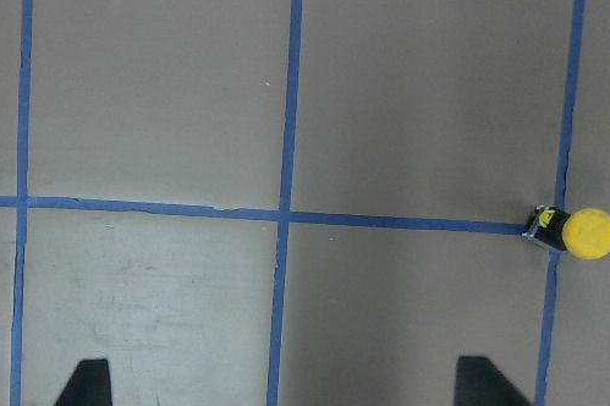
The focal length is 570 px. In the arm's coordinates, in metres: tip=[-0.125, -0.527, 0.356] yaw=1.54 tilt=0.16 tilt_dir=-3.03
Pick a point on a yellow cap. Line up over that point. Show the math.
Yellow cap: pixel (591, 229)
Going straight down, the gripper lands at: (271, 255)
Gap right in the picture ≈ 0.235 m
Gap up in the picture ≈ 0.025 m
Picture right, in the arm's axes = (cos(yaw), sin(yaw)) = (cos(1.54), sin(1.54)) = (0.031, 1.000)
Picture up, in the arm's axes = (-sin(yaw), cos(yaw)) = (-1.000, 0.031)
Move = gap right × picture right + gap up × picture up = 0.235 × (0.031, 1.000) + 0.025 × (-1.000, 0.031) = (-0.018, 0.236) m
Target = tip + move = (-0.125, -0.527) + (-0.018, 0.236) = (-0.143, -0.291) m
Distance to move = √((-0.018)² + 0.236²) = 0.237 m
Lined up already (within 0.02 m)? 0.237 ≥ 0.02, so no
